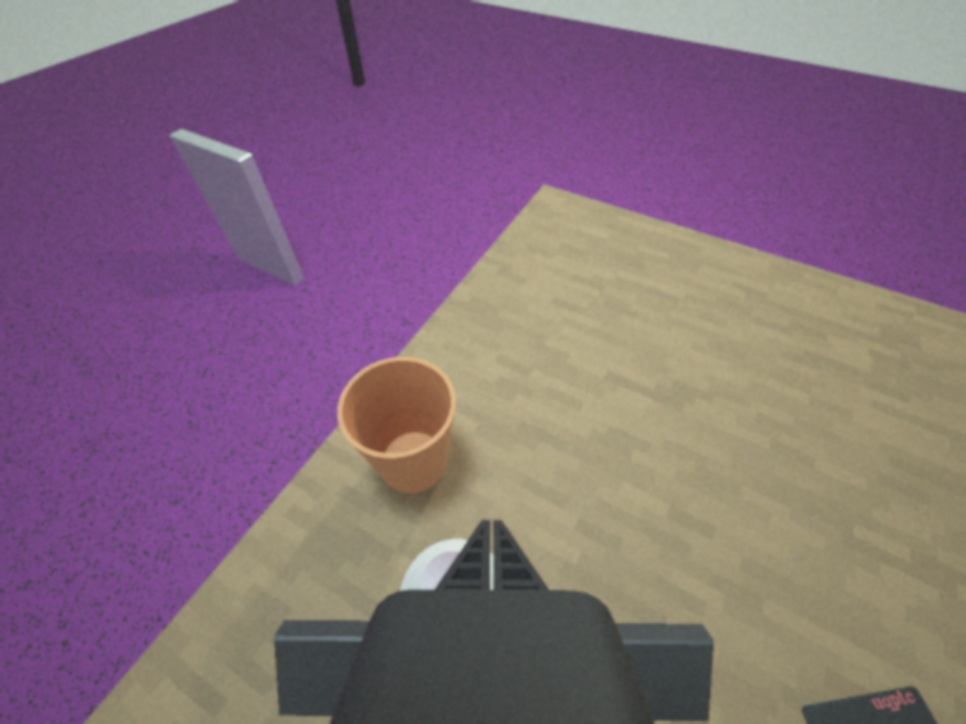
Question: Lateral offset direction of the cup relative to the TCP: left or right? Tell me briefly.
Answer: With respect to the fingers, the cup is located on the left.

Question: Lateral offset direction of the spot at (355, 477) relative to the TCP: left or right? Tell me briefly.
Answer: With respect to the fingers, the spot at (355, 477) is located on the left.

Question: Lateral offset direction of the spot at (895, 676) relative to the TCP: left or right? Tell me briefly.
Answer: With respect to the fingers, the spot at (895, 676) is located on the right.

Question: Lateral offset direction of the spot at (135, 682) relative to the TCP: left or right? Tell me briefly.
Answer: With respect to the fingers, the spot at (135, 682) is located on the left.

